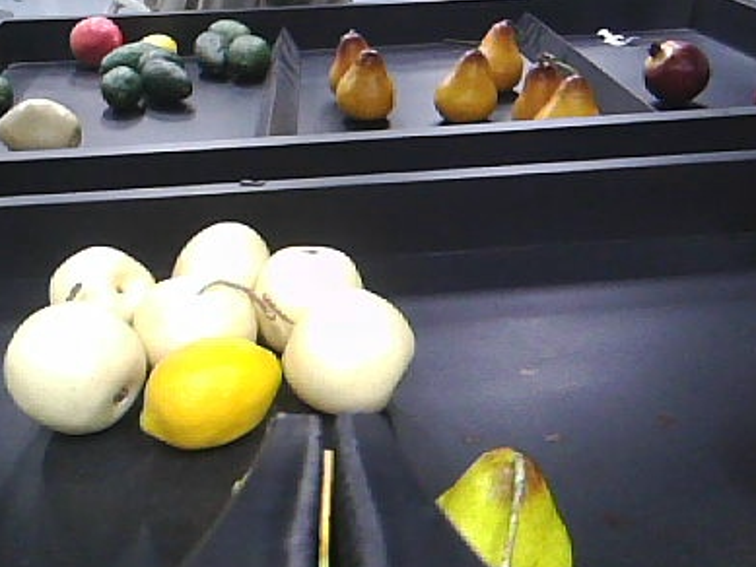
The real width of the lemon at pixel 210,391 is roughly 8 cm.
The green apple at pixel 76,362 and the yellow-green pear at pixel 504,507 differ in depth, and the closer of them is the yellow-green pear.
The width across the green apple at pixel 76,362 works out to 9 cm.
